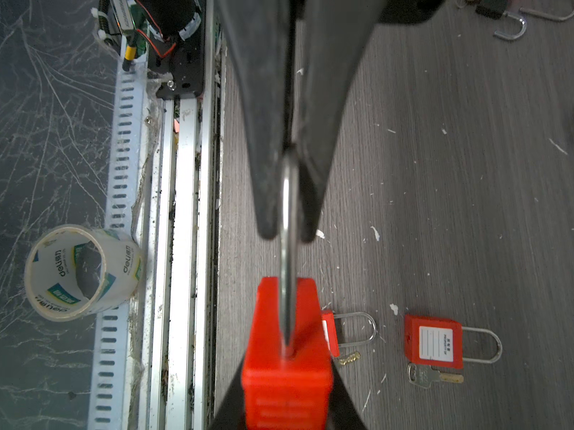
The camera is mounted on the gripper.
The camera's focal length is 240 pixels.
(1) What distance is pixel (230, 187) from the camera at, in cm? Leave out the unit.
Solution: 28.8
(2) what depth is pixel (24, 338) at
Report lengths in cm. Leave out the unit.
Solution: 27.4
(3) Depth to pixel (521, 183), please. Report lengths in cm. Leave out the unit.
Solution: 26.0
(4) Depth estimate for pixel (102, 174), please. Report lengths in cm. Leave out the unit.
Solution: 29.6
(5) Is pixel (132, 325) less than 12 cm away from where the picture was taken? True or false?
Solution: False
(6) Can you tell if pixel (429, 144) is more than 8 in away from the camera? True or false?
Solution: True
